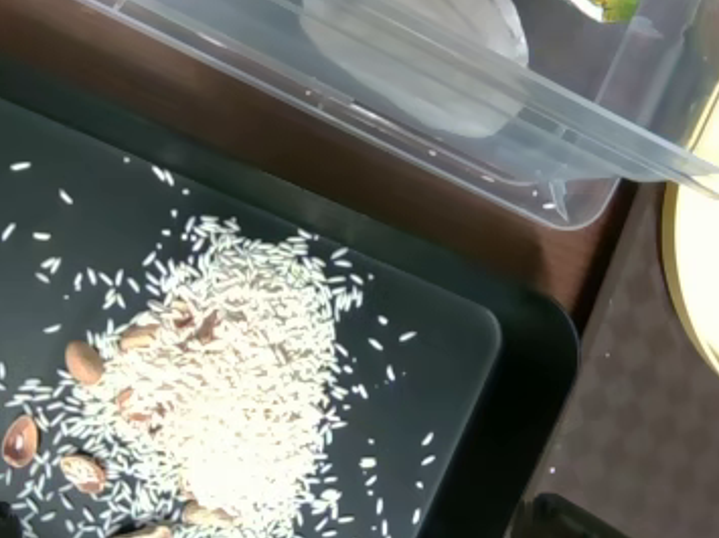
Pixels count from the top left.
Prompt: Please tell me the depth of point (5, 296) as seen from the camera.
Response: 231 millimeters.

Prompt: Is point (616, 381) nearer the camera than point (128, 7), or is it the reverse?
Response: Point (128, 7).

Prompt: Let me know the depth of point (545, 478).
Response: 292 millimeters.

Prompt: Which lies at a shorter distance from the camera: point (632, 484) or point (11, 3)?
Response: Point (11, 3).

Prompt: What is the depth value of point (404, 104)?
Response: 250 millimeters.

